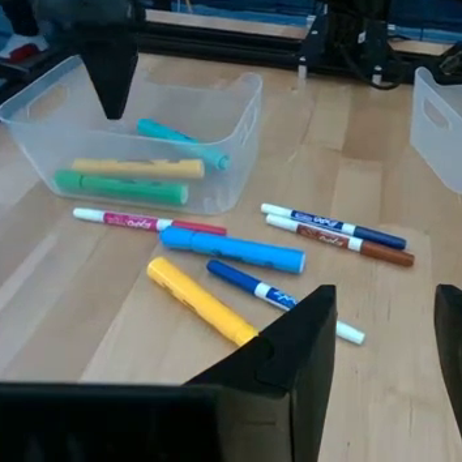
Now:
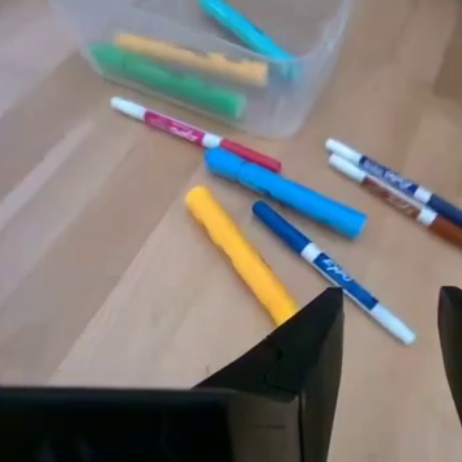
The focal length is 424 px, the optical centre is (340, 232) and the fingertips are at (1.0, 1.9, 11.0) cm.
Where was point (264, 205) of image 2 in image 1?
[216, 262]
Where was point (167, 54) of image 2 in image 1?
[117, 167]
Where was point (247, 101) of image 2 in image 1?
[189, 189]
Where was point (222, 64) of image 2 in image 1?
[164, 166]
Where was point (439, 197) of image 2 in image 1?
[362, 227]
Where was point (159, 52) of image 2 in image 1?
[111, 168]
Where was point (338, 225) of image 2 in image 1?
[282, 264]
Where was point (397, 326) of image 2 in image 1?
[346, 331]
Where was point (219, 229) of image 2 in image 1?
[181, 287]
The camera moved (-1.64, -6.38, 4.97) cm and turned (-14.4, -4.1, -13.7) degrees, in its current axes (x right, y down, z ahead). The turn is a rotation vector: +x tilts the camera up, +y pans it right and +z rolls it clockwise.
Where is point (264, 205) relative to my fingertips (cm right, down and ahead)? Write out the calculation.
Same point in image 1: (216, 262)
Lens distortion: small
With the camera's turn undone = (216, 262) rotated by (14.4, 4.1, 13.7) degrees = (255, 129)
Parallax in y = 129 - 205 = -76 px
Pixels from centre = 129 - 232 = -103 px
Depth = (focal length * move down - pixels from centre * move ahead) / parallax = (424 * (-6.38) - (-103) * 4.97) / (-76) = (-2705.12 - (-511.91)) / (-76) = -2193.21 / (-76) = 28.9 cm
Right of the camera = (x - centre x) * depth / focal length = (264 - 340) * 28.9 / 424 = -5.2 cm
Down from the camera = (y - centre y) * depth / focal length = (205 - 232) * 28.9 / 424 = -1.8 cm
Offset = (right, down, depth) - fingertips = (-5.2, -1.8, 28.9) - (1.0, 1.9, 11.0) = (-6.2, -3.7, 17.9) cm
Is that point where the fingertips would close? no
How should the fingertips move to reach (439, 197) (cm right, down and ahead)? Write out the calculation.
Same point in image 1: (362, 227)
Lens distortion: small
With the camera's turn undone = (362, 227) rotated by (14.4, 4.1, 13.7) degrees = (407, 128)
Parallax in y = 128 - 197 = -69 px
Pixels from centre = 128 - 232 = -104 px
Depth = (focal length * move down - pixels from centre * move ahead) / parallax = (424 * (-6.38) - (-104) * 4.97) / (-69) = (-2705.12 - (-516.88)) / (-69) = -2188.24 / (-69) = 31.7 cm
Right of the camera = (x - centre x) * depth / focal length = (439 - 340) * 31.7 / 424 = 7.4 cm
Down from the camera = (y - centre y) * depth / focal length = (197 - 232) * 31.7 / 424 = -2.6 cm
Offset = (right, down, depth) - fingertips = (7.4, -2.6, 31.7) - (1.0, 1.9, 11.0) = (6.4, -4.5, 20.7) cm
Is that point where the fingertips would close? no
